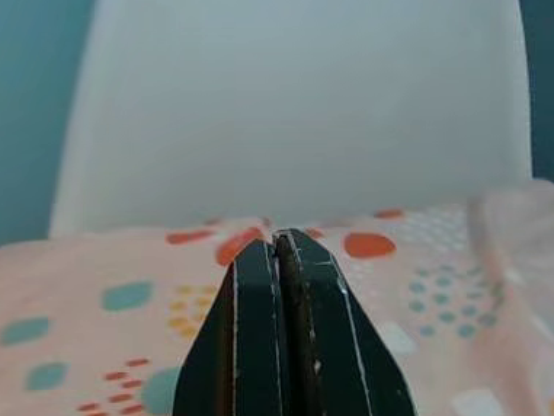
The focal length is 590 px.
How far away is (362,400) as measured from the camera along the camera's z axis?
0.070 m

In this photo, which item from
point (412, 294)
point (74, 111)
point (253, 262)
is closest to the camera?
point (253, 262)

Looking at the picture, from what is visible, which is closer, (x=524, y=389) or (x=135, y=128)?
(x=524, y=389)

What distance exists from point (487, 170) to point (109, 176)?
294 millimetres

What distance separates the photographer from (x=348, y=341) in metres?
0.076

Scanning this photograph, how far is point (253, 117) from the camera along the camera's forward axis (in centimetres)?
43.3

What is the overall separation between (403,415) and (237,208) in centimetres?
38.9

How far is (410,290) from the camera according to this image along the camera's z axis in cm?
32.0

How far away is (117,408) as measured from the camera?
0.246 m

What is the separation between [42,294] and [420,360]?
0.637ft

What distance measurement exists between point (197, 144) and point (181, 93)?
0.129 ft

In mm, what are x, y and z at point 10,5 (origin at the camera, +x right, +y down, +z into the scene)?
(-189, -144, 402)

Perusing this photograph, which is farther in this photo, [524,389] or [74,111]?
[74,111]

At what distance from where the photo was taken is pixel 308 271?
85mm

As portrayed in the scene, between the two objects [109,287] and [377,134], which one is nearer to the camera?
[109,287]

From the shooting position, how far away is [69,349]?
274 millimetres

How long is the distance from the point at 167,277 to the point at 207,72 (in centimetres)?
15.7

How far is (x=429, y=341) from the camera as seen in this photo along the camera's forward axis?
0.286 m

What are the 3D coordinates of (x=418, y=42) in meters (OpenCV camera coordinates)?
(0.104, -0.123, 0.441)

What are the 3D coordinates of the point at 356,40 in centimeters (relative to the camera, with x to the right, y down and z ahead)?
(5.8, -12.3, 43.3)

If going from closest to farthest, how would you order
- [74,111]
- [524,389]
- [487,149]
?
[524,389], [74,111], [487,149]

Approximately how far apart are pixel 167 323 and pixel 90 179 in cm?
15.3

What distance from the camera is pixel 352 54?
436 mm
